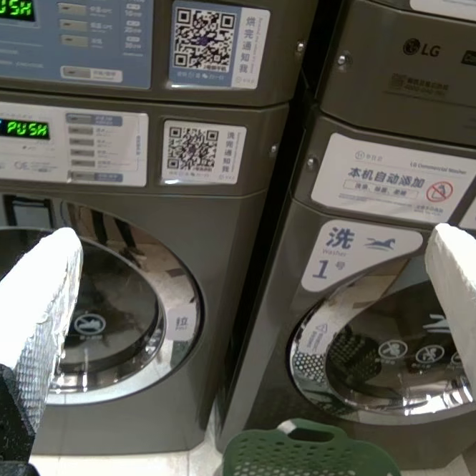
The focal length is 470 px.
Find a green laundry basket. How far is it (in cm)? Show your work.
Pixel: (270, 462)
Edge pixels: (223, 461), (393, 461)
Apparent size = 393 - 223 = 170 px
Actual size ≈ 37.3 cm
Depth = focal length × actual size / apparent size = 470 × 37.3 / 170 = 103.1 cm
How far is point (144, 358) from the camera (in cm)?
92.9
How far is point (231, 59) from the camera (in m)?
0.519
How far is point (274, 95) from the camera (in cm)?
56.1
